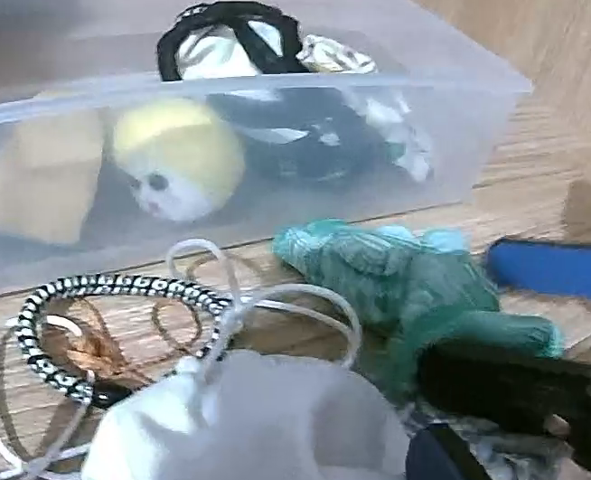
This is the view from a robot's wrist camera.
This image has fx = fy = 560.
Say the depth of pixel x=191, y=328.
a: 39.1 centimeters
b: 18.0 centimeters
b
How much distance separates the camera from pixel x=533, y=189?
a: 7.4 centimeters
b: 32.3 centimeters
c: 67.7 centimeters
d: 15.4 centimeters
b
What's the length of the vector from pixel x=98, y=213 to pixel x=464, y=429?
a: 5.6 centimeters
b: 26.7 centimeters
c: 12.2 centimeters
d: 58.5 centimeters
c
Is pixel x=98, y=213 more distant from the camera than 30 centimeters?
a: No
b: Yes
a
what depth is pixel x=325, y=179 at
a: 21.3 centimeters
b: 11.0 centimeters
a
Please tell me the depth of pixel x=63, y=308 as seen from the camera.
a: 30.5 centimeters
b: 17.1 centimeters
b
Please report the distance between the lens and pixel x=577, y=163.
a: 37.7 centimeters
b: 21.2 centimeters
a
